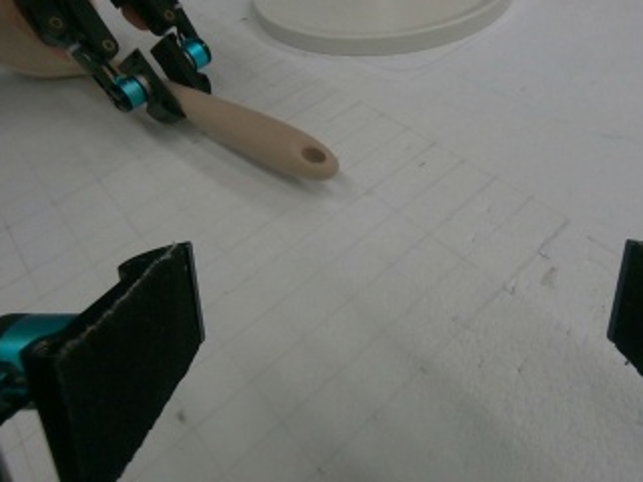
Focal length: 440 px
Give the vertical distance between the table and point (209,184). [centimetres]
0.0
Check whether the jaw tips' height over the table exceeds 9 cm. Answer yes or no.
No.
